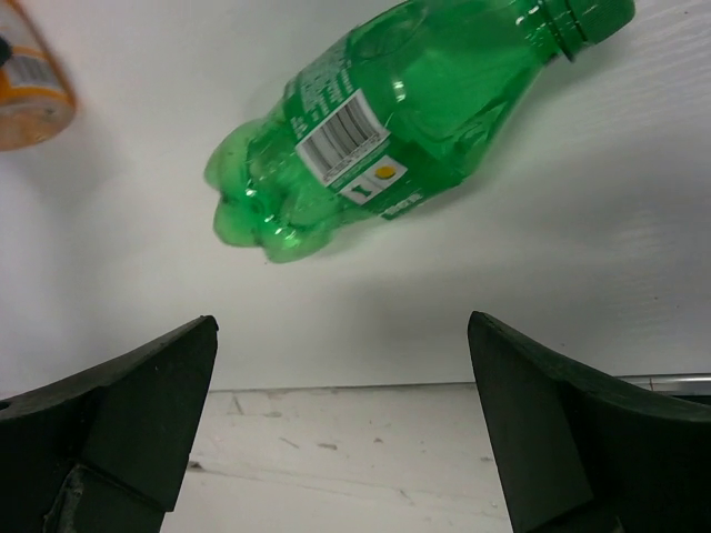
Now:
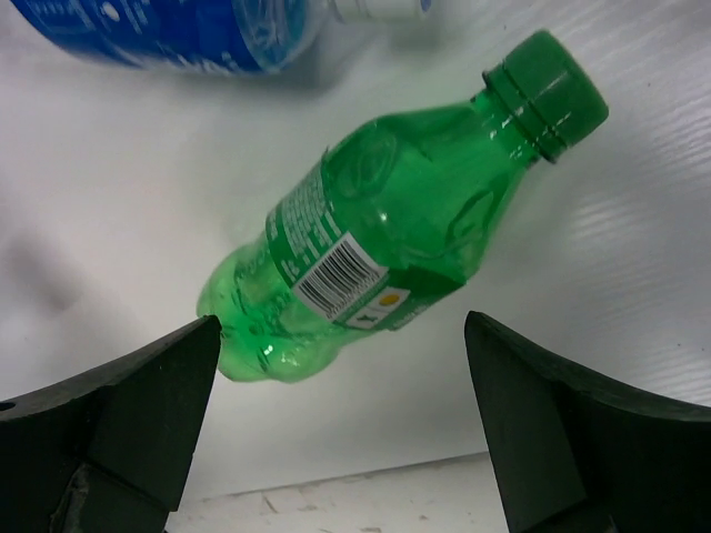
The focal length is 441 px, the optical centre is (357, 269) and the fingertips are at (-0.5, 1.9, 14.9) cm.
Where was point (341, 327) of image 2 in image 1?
[335, 196]
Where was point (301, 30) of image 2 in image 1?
out of view
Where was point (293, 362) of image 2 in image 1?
[286, 235]
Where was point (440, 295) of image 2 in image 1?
[435, 188]
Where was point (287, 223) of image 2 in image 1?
[304, 83]
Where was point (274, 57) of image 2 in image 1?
out of view
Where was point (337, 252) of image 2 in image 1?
[345, 109]
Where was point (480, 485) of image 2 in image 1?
[439, 416]
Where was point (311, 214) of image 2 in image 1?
[329, 73]
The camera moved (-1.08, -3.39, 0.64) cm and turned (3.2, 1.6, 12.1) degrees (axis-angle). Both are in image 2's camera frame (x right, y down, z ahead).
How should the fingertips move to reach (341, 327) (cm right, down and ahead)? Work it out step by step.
Match in image 1: (335, 196)
Lens distortion: small
Corrected for the turn = (335, 196) rotated by (-3.2, -1.6, -12.1) degrees = (311, 228)
Shift in y = 228 − 327 = -99 px
Pixels from centre = 228 − 269 = -41 px
Depth = (focal length × move down − pixels from centre × move ahead) ÷ shift = (441 × (-3.39) − (-41) × 0.64) ÷ (-99) = (-1494.99 − (-26.24)) ÷ (-99) = -1468.75 ÷ (-99) = 14.8 cm
Right of the camera = (x − centre x) × depth ÷ focal length = (341 − 357) × 14.8 ÷ 441 = -0.5 cm
Down from the camera = (y − centre y) × depth ÷ focal length = (327 − 269) × 14.8 ÷ 441 = 1.9 cm
From the fingertips = (right, down, depth) − fingertips = (-0.5, 1.9, 14.8) − (-0.5, 1.9, 14.9) = (0.0, 0.0, -0.1) cm
Between the fingers? yes
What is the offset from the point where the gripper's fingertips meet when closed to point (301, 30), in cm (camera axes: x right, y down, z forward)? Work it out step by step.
Match in image 1: out of view, so can't triangulate
Depth ≈ 13.8 cm
Right of the camera = (x − centre x) × depth ÷ focal length = (301 − 357) × 13.8 ÷ 441 = -1.8 cm
Down from the camera = (y − centre y) × depth ÷ focal length = (30 − 269) × 13.8 ÷ 441 = -7.5 cm
From the fingertips = (right, down, depth) − fingertips = (-1.8, -7.5, 13.8) − (-0.5, 1.9, 14.9) = (-1.3, -9.4, -1.1) cm
Between the fingers? no
